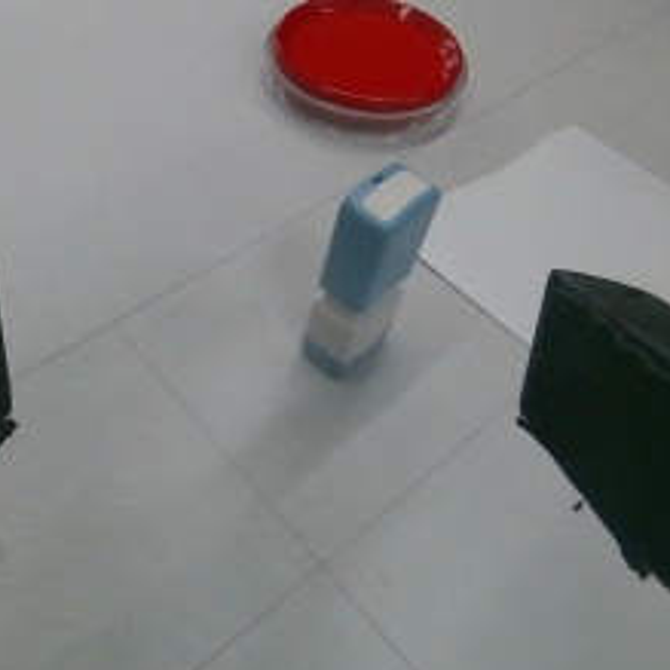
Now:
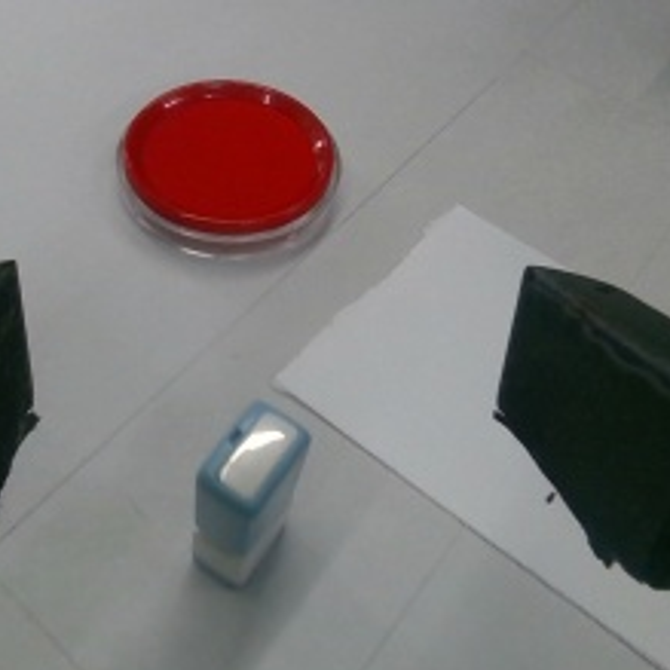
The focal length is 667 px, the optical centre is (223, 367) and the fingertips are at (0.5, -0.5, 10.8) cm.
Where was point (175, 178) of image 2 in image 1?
[318, 61]
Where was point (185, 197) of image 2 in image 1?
[324, 74]
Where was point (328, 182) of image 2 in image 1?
[454, 87]
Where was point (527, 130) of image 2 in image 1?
[647, 76]
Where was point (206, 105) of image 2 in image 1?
[351, 14]
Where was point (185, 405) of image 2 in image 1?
[304, 239]
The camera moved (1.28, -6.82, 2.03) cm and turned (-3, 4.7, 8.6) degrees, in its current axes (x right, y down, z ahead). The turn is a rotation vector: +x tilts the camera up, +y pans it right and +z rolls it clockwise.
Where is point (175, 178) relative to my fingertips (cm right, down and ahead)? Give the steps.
In image 1: (318, 61)
Lens distortion: small
Without the rotation = (318, 61) rotated by (3, -4.7, -8.6) degrees = (214, 13)
Parallax in y = 13 - 178 = -165 px
Pixels from centre = 13 - 367 = -354 px
Depth = (focal length * move down - pixels from centre * move ahead) / parallax = (667 * (-6.82) - (-354) * 2.03) / (-165) = (-4548.94 - (-718.62)) / (-165) = -3830.32 / (-165) = 23.2 cm
Right of the camera = (x - centre x) * depth / focal length = (175 - 223) * 23.2 / 667 = -1.7 cm
Down from the camera = (y - centre y) * depth / focal length = (178 - 367) * 23.2 / 667 = -6.6 cm
Offset = (right, down, depth) - fingertips = (-1.7, -6.6, 23.2) - (0.5, -0.5, 10.8) = (-2.2, -6.1, 12.4) cm
Would closing now pinch that exact spot? no
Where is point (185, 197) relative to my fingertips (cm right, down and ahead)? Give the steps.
In image 1: (324, 74)
Lens distortion: small
Without the rotation = (324, 74) rotated by (3, -4.7, -8.6) degrees = (222, 25)
Parallax in y = 25 - 197 = -172 px
Pixels from centre = 25 - 367 = -342 px
Depth = (focal length * move down - pixels from centre * move ahead) / parallax = (667 * (-6.82) - (-342) * 2.03) / (-172) = (-4548.94 - (-694.26)) / (-172) = -3854.68 / (-172) = 22.4 cm
Right of the camera = (x - centre x) * depth / focal length = (185 - 223) * 22.4 / 667 = -1.3 cm
Down from the camera = (y - centre y) * depth / focal length = (197 - 367) * 22.4 / 667 = -5.7 cm
Offset = (right, down, depth) - fingertips = (-1.3, -5.7, 22.4) - (0.5, -0.5, 10.8) = (-1.8, -5.2, 11.6) cm
Would closing now pinch that exact spot? no
